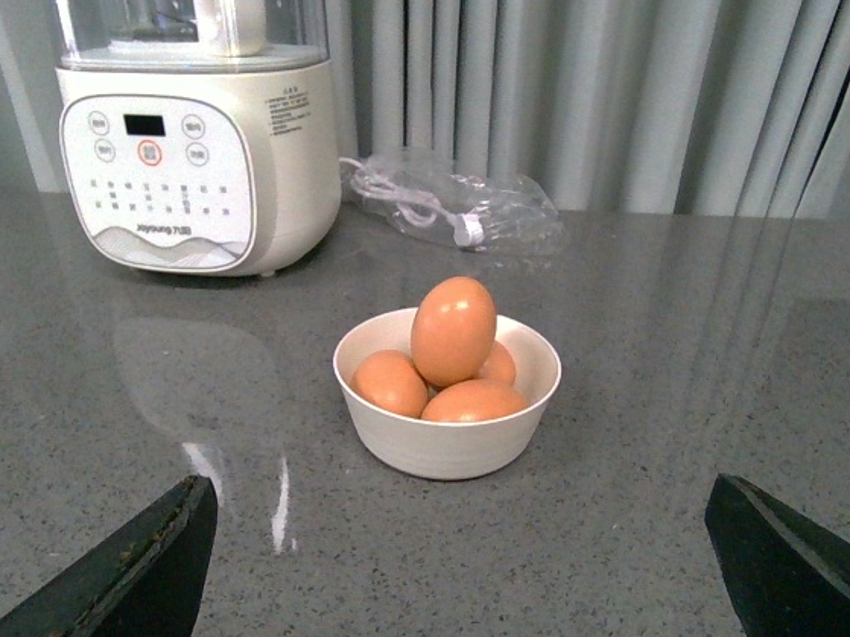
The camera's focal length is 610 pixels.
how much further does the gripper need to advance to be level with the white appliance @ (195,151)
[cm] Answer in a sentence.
The remaining forward travel before the fingers are even with the white appliance @ (195,151) is 37.3 centimetres.
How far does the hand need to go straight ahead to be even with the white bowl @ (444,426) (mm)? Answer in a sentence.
Looking down the gripper's axis, the fingertips are behind the white bowl @ (444,426) by 145 millimetres.
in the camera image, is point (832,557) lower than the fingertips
Yes.
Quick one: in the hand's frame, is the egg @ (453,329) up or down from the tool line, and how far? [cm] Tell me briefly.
Move the gripper 6.9 centimetres down.
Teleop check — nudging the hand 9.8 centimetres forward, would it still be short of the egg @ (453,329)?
Yes
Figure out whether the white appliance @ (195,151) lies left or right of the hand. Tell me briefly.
Measured against the claw, the white appliance @ (195,151) lies left.
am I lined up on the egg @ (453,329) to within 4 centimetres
No
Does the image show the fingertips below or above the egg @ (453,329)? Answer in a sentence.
The fingertips appear below the egg @ (453,329) in the image.
